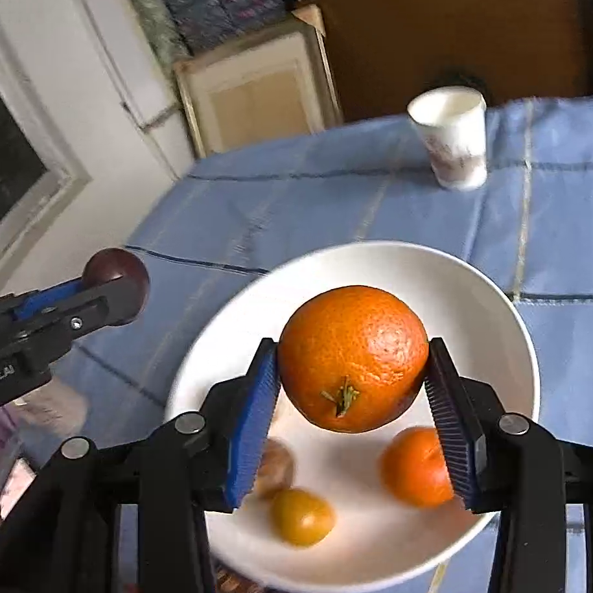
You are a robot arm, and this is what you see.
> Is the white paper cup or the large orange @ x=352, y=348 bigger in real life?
the white paper cup
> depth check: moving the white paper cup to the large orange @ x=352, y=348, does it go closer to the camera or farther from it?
closer
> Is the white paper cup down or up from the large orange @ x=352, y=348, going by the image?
up
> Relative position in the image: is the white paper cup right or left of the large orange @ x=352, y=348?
right
